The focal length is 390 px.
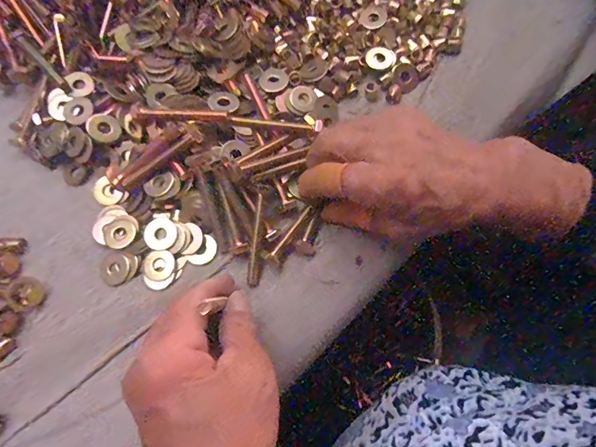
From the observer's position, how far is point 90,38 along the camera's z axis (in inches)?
11.79

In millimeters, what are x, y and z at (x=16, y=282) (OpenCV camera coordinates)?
(-181, 38, 265)

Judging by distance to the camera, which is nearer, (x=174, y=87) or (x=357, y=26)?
(x=174, y=87)

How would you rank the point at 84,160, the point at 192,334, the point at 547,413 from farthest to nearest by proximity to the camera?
the point at 84,160 > the point at 547,413 > the point at 192,334

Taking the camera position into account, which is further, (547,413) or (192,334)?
(547,413)

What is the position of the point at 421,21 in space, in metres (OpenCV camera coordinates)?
(0.095, -0.155, 0.295)

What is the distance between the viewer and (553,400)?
0.803 ft

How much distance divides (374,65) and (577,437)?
0.27 meters

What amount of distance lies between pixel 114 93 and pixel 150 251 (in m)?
0.11

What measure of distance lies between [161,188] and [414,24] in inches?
8.78

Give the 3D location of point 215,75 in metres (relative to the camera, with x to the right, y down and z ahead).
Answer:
(-0.058, -0.104, 0.281)

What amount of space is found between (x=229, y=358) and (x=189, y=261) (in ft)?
0.30

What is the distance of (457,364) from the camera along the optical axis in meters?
0.32

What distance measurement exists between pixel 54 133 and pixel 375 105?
0.23 m

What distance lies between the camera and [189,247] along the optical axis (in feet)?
0.87

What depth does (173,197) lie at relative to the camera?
27.1 cm

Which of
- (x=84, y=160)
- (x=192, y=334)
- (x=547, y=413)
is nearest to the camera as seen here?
(x=192, y=334)

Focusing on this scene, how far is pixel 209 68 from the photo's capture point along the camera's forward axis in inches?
11.05

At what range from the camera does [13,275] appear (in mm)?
267

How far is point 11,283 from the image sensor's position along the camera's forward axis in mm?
264

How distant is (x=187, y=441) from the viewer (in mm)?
170

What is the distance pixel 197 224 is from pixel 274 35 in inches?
6.38
